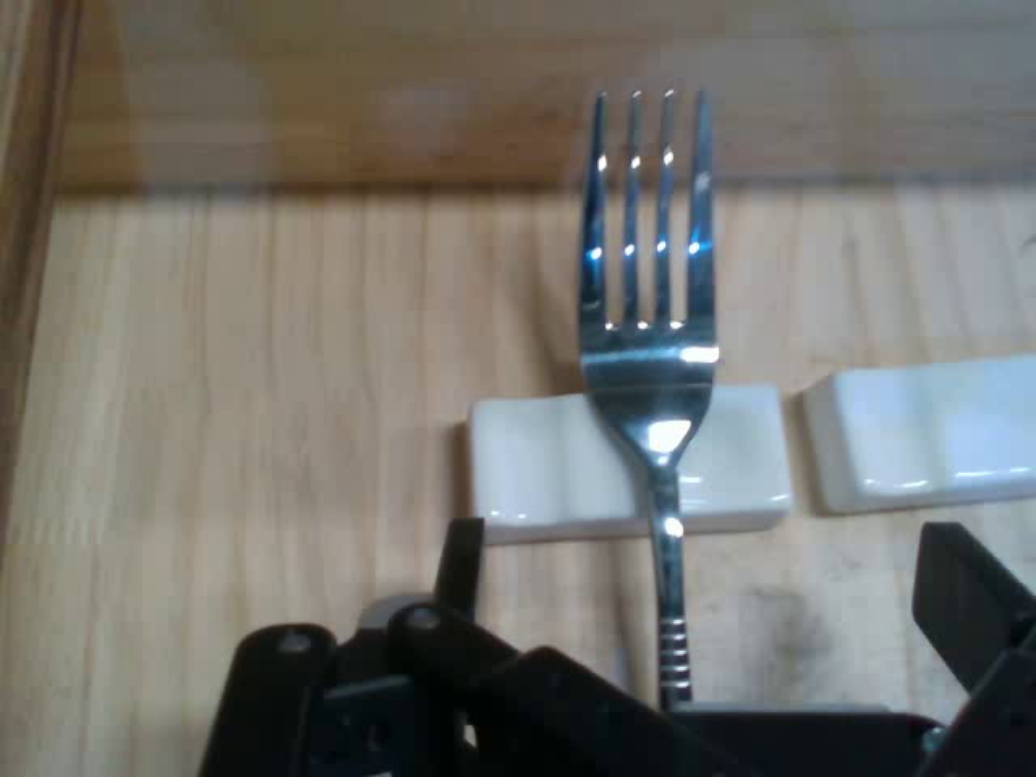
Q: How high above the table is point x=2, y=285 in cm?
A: 10.7 cm
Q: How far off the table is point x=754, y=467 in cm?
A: 1.6 cm
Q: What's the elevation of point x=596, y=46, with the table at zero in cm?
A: 5.6 cm
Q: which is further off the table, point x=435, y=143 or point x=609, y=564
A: Point x=435, y=143
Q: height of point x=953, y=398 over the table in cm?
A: 1.7 cm
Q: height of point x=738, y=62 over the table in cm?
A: 5.1 cm
